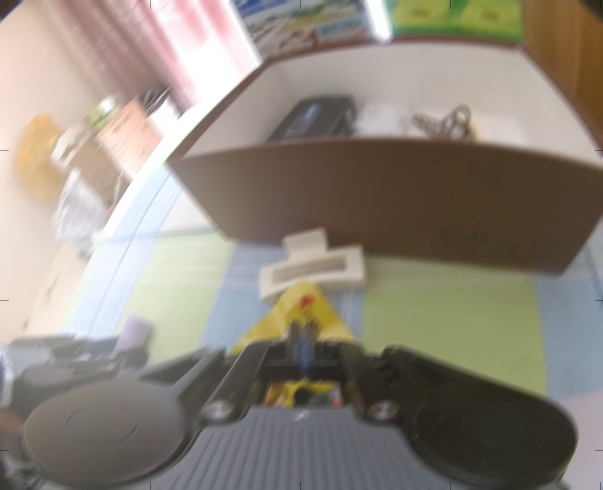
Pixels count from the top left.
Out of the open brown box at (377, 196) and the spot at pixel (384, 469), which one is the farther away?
The open brown box at (377, 196).
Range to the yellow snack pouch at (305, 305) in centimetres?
About 19.8 cm.
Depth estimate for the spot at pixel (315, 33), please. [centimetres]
About 38.7 cm.
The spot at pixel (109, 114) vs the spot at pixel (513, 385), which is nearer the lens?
The spot at pixel (513, 385).
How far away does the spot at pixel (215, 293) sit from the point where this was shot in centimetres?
About 28.1 cm.
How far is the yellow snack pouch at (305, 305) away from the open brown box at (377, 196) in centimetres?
About 9.0 cm.
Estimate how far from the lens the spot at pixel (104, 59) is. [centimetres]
About 115.1 cm.
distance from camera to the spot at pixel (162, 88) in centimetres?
About 125.3 cm.
